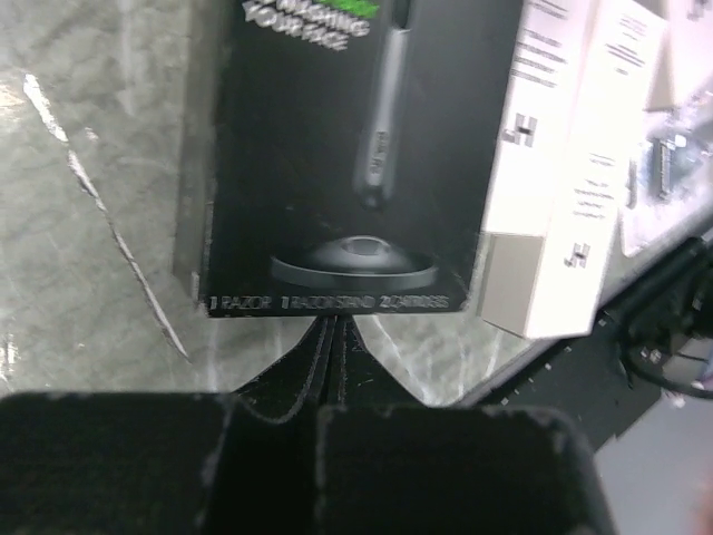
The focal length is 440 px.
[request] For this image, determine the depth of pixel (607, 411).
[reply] 33.7 cm
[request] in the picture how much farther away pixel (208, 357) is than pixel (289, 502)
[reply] 11.5 cm
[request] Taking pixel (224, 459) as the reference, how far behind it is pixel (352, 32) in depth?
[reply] 8.4 cm
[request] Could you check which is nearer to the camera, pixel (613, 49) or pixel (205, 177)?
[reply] Pixel (205, 177)
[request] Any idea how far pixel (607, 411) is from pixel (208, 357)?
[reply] 31.2 cm
